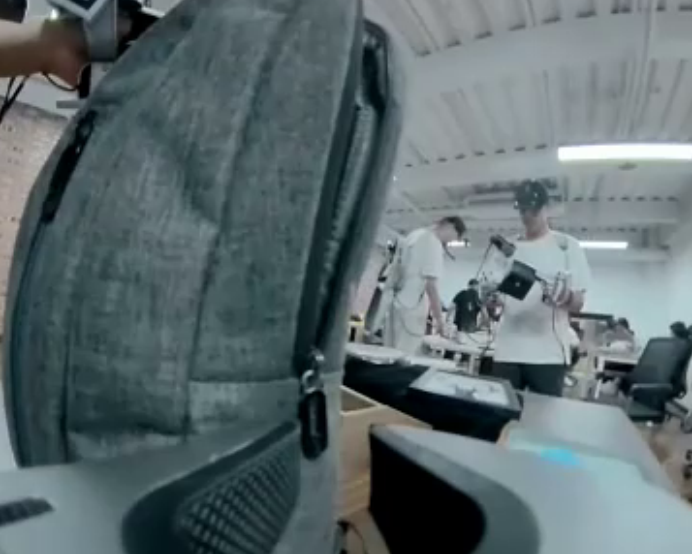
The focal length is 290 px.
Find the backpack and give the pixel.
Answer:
[204, 229]

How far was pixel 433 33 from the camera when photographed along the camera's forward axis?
1760 mm

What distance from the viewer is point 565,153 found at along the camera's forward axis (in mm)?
2020

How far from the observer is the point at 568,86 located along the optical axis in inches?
74.69

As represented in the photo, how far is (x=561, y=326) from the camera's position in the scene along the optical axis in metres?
1.180

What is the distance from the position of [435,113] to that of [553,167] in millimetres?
1512

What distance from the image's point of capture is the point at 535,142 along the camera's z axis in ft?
9.226

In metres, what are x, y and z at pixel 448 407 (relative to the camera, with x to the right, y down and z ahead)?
(0.154, 0.195, 0.403)

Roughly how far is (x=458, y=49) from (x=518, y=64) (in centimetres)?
49.1

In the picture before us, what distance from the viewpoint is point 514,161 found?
3.095m

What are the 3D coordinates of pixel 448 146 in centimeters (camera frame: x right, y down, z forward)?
(126.0, -159.6, 329.6)

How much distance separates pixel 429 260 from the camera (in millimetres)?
2113

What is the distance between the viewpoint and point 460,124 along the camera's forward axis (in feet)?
9.288
